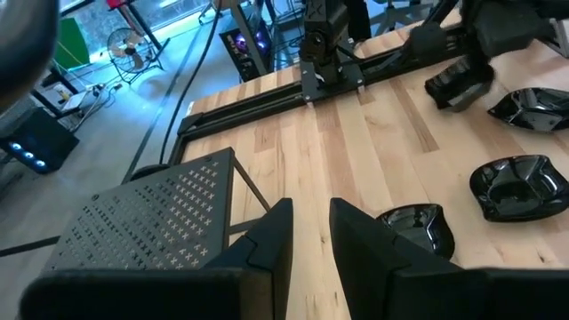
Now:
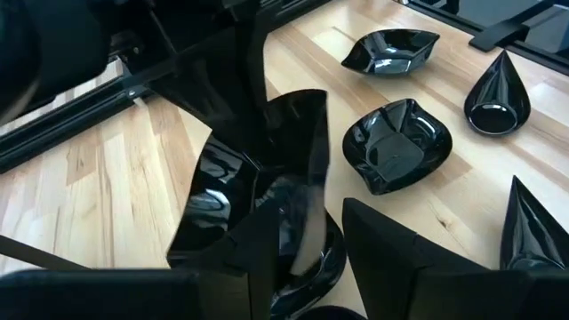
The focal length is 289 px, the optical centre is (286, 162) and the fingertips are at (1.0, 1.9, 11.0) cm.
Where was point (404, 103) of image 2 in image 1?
[535, 159]
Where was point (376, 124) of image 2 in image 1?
[503, 170]
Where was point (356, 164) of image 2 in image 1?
[478, 195]
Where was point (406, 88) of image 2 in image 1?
[545, 144]
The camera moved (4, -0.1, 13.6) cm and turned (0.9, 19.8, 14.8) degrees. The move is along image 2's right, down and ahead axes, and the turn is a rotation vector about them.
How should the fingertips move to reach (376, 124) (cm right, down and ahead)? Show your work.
In image 1: (503, 170)
Lens distortion: small, but the parallax is too slight for a reliable depth
Depth ≈ 26.9 cm
Right of the camera = (x − centre x) × depth / focal length = (376 − 286) × 26.9 / 289 = 8.4 cm
Down from the camera = (y − centre y) × depth / focal length = (124 − 162) × 26.9 / 289 = -3.5 cm
From the fingertips = (right, down, depth) − fingertips = (8.4, -3.5, 26.9) − (1.0, 1.9, 11.0) = (7.4, -5.4, 15.9) cm
Would closing now pinch that exact spot? no
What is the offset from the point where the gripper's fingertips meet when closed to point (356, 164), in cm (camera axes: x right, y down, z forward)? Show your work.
In image 1: (478, 195)
Lens distortion: small
Without the rotation = (478, 195) rotated by (-0.9, -19.8, -14.8) degrees = (360, 163)
Parallax in x = 360 − 356 = 4 px, too small to triangulate
Depth ≈ 25.3 cm
Right of the camera = (x − centre x) × depth / focal length = (356 − 286) × 25.3 / 289 = 6.1 cm
Down from the camera = (y − centre y) × depth / focal length = (164 − 162) × 25.3 / 289 = 0.2 cm
From the fingertips = (right, down, depth) − fingertips = (6.1, 0.2, 25.3) − (1.0, 1.9, 11.0) = (5.1, -1.7, 14.3) cm
Would closing now pinch that exact spot? no
